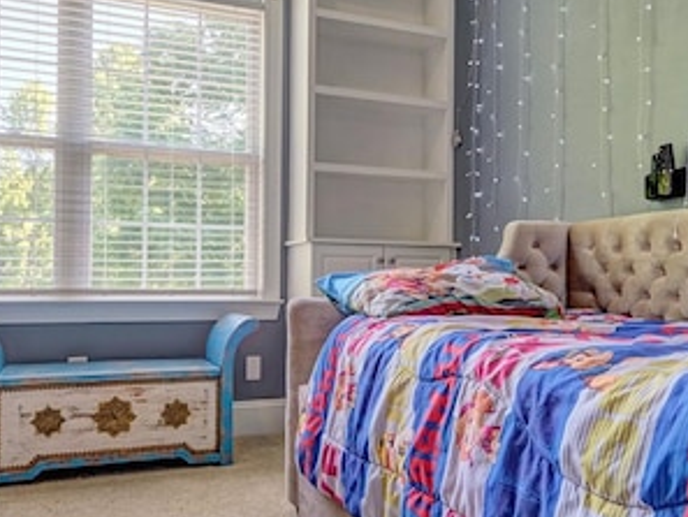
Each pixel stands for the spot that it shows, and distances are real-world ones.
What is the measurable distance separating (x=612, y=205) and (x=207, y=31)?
2074mm

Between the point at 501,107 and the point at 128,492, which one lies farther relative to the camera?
the point at 501,107

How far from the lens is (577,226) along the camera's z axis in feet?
8.15

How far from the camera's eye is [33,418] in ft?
8.07

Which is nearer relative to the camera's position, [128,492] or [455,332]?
[455,332]

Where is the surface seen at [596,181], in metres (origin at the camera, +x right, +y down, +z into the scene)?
(0.95, -0.29, 2.48)

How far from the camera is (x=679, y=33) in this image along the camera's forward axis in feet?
7.01

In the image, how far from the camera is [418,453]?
1.23m

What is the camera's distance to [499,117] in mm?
3068

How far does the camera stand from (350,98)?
3.31m

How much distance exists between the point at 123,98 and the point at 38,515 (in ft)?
6.12

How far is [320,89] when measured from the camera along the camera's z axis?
3199mm

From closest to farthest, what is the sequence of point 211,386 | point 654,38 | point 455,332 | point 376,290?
1. point 455,332
2. point 376,290
3. point 654,38
4. point 211,386

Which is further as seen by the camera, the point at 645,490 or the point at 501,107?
the point at 501,107

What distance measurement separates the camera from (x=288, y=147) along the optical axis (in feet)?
11.0

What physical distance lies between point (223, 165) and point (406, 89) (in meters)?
1.08

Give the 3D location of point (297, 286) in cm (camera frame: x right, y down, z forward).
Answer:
(-23, 14, 326)

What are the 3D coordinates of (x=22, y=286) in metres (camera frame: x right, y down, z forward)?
(-1.41, 0.13, 2.93)

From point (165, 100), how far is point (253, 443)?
1.67 m

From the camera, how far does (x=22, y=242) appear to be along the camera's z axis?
2.94m

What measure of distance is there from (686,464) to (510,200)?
2.38 meters

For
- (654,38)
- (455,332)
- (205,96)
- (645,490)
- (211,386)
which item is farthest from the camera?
(205,96)

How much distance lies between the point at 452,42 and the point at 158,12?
1.47m
